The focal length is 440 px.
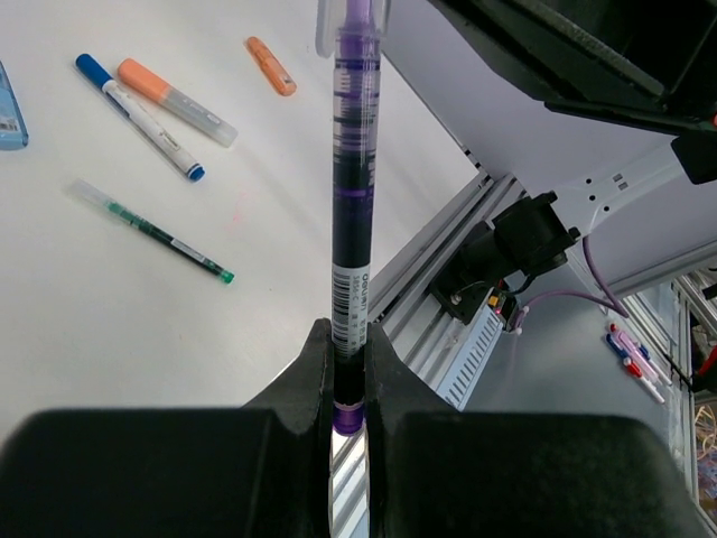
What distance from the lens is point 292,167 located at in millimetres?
492

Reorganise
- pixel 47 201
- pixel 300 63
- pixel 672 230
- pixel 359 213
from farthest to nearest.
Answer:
pixel 672 230, pixel 300 63, pixel 47 201, pixel 359 213

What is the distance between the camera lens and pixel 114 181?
36.0cm

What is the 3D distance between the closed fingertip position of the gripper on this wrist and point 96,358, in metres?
0.24

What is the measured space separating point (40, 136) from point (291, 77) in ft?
1.02

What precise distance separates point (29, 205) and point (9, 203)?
0.01 metres

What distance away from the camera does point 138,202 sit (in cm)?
36.5

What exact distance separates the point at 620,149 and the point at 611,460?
82.9 centimetres

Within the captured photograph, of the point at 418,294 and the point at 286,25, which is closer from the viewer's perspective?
the point at 418,294

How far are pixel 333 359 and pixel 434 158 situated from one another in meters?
0.63

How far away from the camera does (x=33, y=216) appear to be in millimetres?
312

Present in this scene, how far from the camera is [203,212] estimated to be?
397 mm

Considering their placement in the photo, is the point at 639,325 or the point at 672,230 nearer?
the point at 672,230

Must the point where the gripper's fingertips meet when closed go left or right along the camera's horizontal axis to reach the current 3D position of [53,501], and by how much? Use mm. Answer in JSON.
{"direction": "left", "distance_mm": 19}

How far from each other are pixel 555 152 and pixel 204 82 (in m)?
0.60

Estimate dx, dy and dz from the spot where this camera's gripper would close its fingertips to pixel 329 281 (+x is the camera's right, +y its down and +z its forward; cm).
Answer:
(-2.9, -1.0, 30.2)

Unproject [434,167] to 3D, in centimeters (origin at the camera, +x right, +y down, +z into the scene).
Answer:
(11.4, -16.3, 67.4)

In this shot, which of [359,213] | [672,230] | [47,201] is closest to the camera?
[359,213]

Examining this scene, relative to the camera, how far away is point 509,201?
76.9 centimetres

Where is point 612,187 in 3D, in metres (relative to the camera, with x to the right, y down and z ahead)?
(0.262, -0.089, 0.450)

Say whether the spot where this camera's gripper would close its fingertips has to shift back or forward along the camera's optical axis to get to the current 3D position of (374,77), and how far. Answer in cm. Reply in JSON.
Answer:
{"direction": "back", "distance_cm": 6.1}

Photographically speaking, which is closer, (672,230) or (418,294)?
(418,294)

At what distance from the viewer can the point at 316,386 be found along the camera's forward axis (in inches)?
3.47

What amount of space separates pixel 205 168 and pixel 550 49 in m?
0.38

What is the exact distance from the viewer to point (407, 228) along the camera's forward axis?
56.9 centimetres

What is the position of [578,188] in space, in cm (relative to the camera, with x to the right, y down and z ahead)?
(23.4, -9.0, 46.5)

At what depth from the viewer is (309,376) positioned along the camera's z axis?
0.09 m
